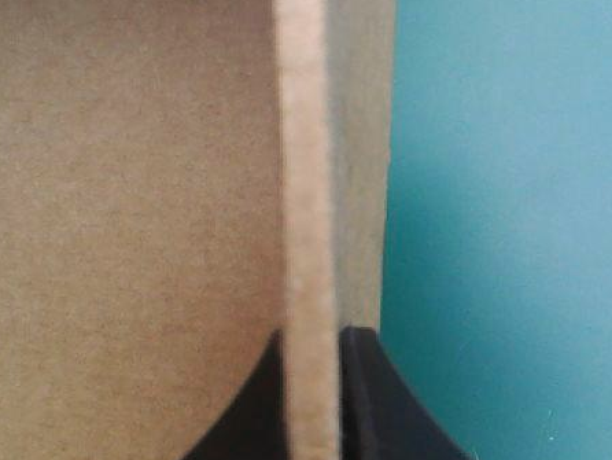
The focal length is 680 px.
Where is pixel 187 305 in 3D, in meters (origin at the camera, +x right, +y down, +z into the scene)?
(-0.029, 0.018, 0.167)

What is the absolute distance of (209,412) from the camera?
17.3 cm

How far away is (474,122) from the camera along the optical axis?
0.312m

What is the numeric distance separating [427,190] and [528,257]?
2.12 inches

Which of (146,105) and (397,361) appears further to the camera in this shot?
(397,361)

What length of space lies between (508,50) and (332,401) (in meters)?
0.269

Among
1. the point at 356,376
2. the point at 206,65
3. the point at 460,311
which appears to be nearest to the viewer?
the point at 356,376

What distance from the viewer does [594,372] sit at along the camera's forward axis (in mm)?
285

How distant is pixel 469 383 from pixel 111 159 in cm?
19.7

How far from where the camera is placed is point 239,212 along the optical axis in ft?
0.527

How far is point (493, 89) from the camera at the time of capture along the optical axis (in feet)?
1.022

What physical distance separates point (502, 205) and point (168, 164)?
0.188 m

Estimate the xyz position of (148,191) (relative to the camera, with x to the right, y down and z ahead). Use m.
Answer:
(-0.037, -0.009, 0.162)

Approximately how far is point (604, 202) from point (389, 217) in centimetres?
9.3

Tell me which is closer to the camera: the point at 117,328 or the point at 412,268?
the point at 117,328

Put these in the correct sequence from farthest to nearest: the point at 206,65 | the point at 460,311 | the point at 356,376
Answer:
the point at 460,311, the point at 206,65, the point at 356,376

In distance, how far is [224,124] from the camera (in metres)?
0.157

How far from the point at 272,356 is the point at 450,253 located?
21.2cm

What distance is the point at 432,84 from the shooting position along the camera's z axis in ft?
1.047

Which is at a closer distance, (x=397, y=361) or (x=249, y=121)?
(x=249, y=121)

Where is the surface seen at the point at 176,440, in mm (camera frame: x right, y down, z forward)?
(-33, 53, 175)

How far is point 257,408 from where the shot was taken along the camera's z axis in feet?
0.300

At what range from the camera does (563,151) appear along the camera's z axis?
30.0 cm
